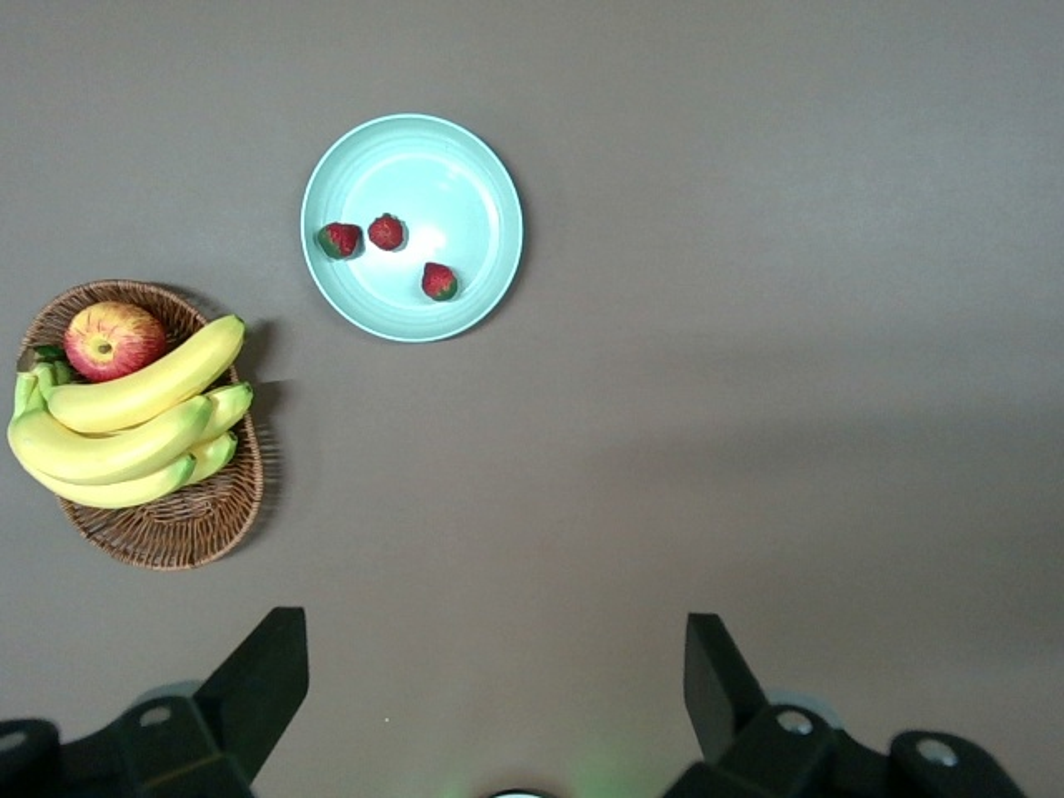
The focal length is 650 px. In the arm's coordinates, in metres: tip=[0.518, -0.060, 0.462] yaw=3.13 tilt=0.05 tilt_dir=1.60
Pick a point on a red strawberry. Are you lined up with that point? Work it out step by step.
Red strawberry: at (438, 281)
Spot straight below the gripper: (526, 405)
Offset right in the image: about -0.074 m
Offset up in the image: about 0.117 m
Image right, in the arm's axes = (cos(yaw), sin(yaw)) = (cos(3.13), sin(3.13)) = (-1.000, 0.012)
Image up, in the arm's axes = (-sin(yaw), cos(yaw)) = (-0.012, -1.000)
Move = offset right * image right + offset up * image up = -0.074 * (-1.000, 0.012) + 0.117 * (-0.012, -1.000) = (0.073, -0.118) m
Target = tip + move = (0.518, -0.060) + (0.073, -0.118) = (0.591, -0.178) m
Length of the move = sqrt(0.073^2 + (-0.118)^2) = 0.139 m
Lined up (within 0.02 m)? 0.139 >= 0.02, so no
